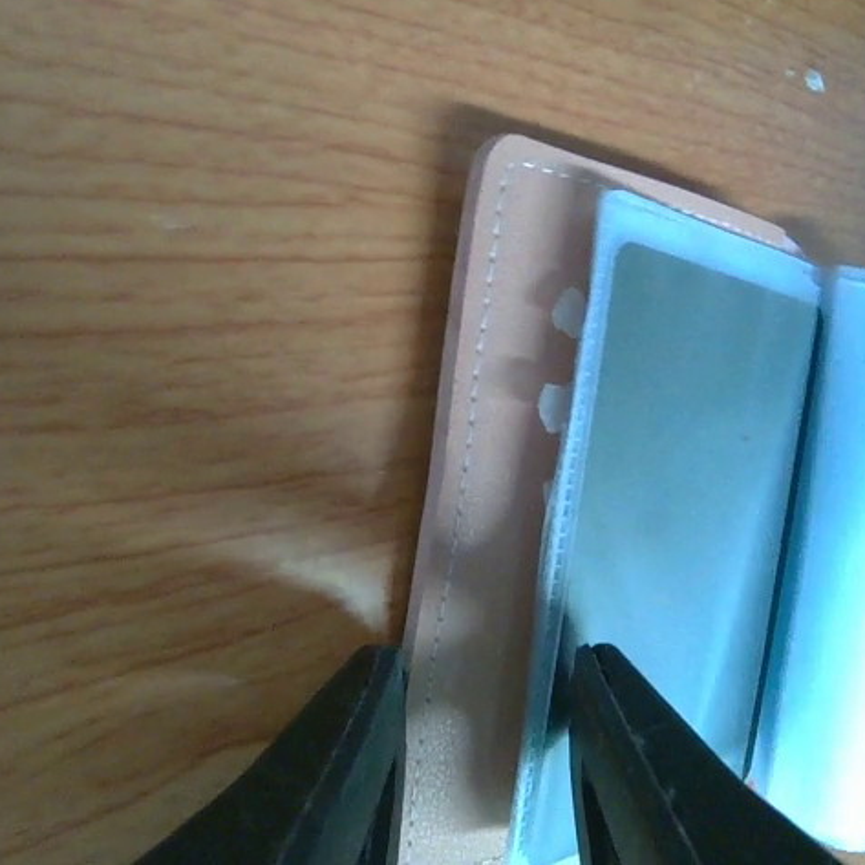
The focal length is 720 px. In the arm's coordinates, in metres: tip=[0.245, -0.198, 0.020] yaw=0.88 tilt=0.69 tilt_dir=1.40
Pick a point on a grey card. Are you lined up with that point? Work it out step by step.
Grey card: pixel (692, 500)
Where the gripper would land if lowered straight down: (480, 686)
Error right in the image ≈ 0.036 m
Error up in the image ≈ 0.022 m
Image right, in the arm's axes = (cos(yaw), sin(yaw)) = (cos(0.88), sin(0.88)) = (0.637, 0.771)
Image up, in the arm's axes = (-sin(yaw), cos(yaw)) = (-0.771, 0.637)
Move = error right · image right + error up · image up = 0.036 · (0.637, 0.771) + 0.022 · (-0.771, 0.637) = (0.006, 0.042) m
Goal = tip + move = (0.245, -0.198) + (0.006, 0.042) = (0.251, -0.156) m
Length of the move = √(0.006² + 0.042²) = 0.042 m
Lined up (within 0.02 m)? 0.042 ≥ 0.02, so no
